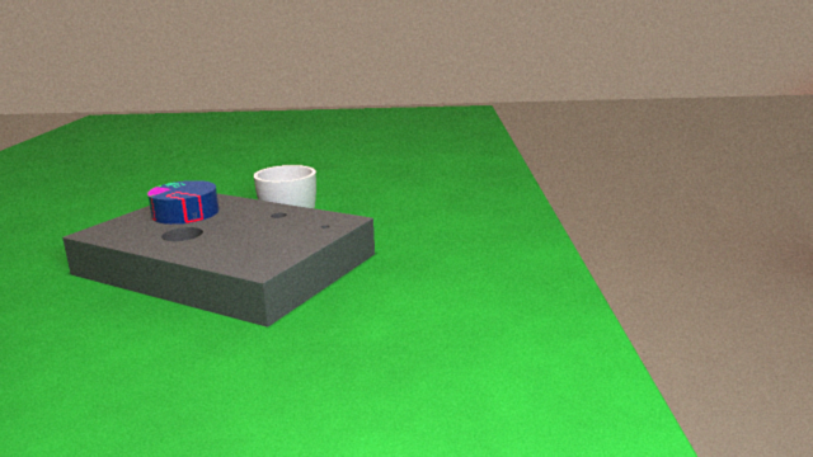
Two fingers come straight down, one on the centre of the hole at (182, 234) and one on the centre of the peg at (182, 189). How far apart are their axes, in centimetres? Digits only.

5.2

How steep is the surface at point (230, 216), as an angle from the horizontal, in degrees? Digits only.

0

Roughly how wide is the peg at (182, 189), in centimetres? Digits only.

5.4

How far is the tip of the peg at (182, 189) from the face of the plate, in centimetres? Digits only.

2.1

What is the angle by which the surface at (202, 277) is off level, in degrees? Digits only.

89

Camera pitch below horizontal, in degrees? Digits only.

20

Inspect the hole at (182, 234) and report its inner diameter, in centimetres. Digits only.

3.1

